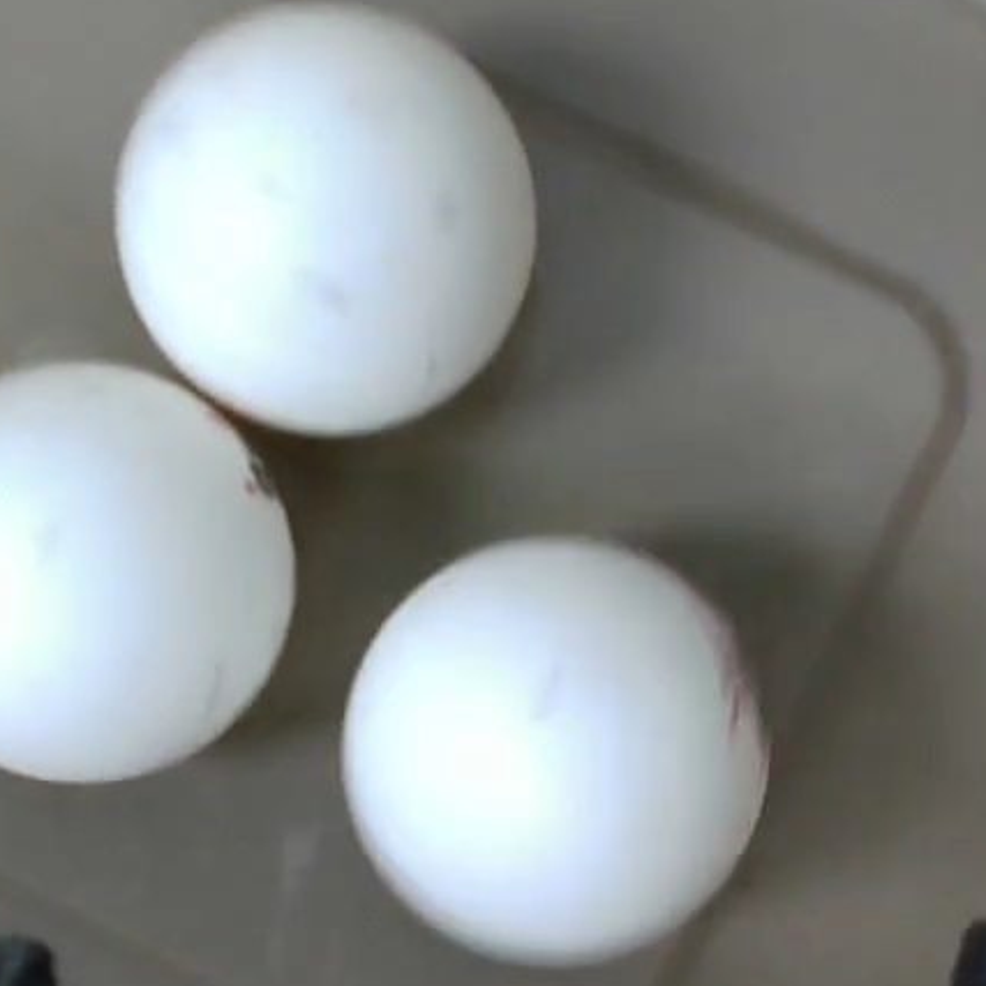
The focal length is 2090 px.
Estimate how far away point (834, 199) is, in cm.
22.1
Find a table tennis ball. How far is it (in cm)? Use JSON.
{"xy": [324, 188], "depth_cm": 18.5}
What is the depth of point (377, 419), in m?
0.199
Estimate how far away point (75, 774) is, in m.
0.199
